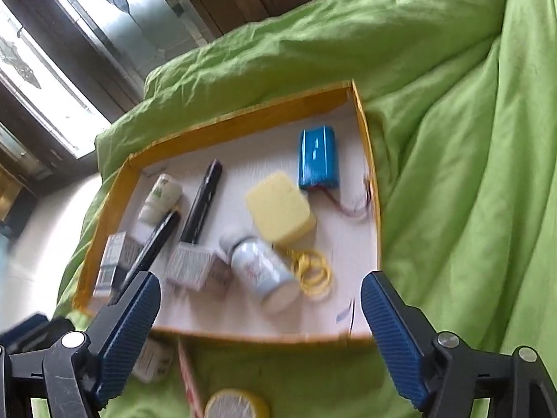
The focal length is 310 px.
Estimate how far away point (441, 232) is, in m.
0.198
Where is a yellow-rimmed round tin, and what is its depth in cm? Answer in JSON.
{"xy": [236, 414], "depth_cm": 17.3}
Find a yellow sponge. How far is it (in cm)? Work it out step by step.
Location: (279, 207)
Edge pixels: (255, 228), (302, 194)
Apparent size = sqrt((302 - 255)^2 + (228 - 194)^2) = 58 px
True size ≈ 4.8 cm
Distance = focal length * true size / apparent size = 310 * 4.8 / 58 = 25.7 cm
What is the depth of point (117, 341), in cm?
7.2
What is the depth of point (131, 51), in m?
1.140
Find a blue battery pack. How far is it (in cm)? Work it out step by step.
Location: (319, 157)
Edge pixels: (298, 158), (338, 157)
Apparent size = sqrt((338 - 298)^2 + (158 - 157)^2) = 40 px
True size ≈ 3.6 cm
Distance = focal length * true size / apparent size = 310 * 3.6 / 40 = 27.9 cm
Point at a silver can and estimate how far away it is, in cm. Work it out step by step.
Location: (263, 271)
Edge pixels: (241, 282), (277, 254)
Apparent size = sqrt((277 - 241)^2 + (282 - 254)^2) = 46 px
True size ≈ 3.3 cm
Distance = focal length * true size / apparent size = 310 * 3.3 / 46 = 22.2 cm
